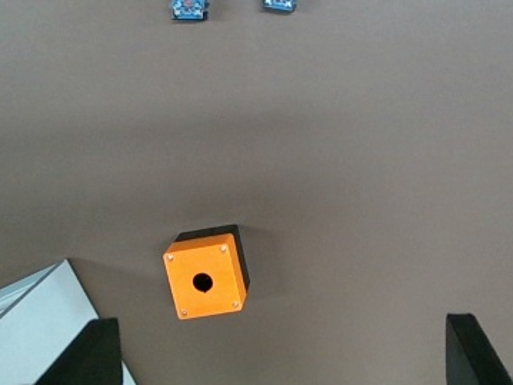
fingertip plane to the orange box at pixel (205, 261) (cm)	41.4
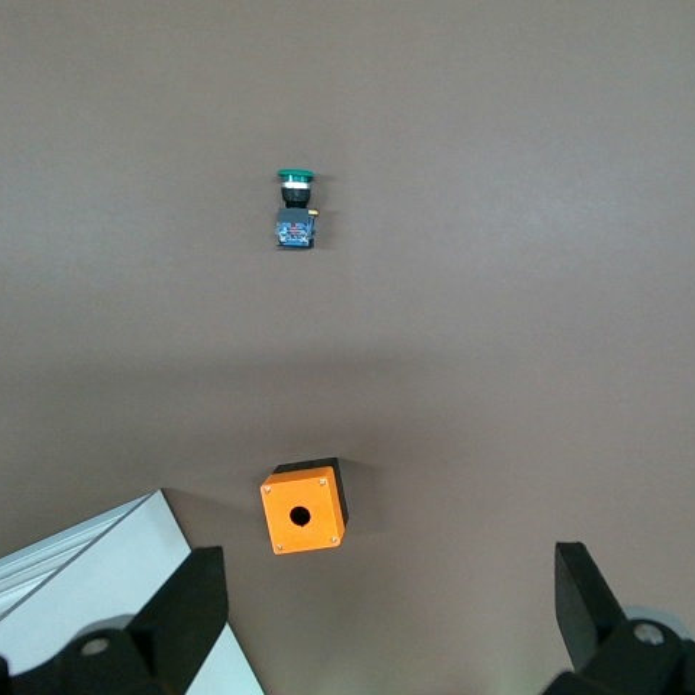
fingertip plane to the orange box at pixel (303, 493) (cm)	40.4
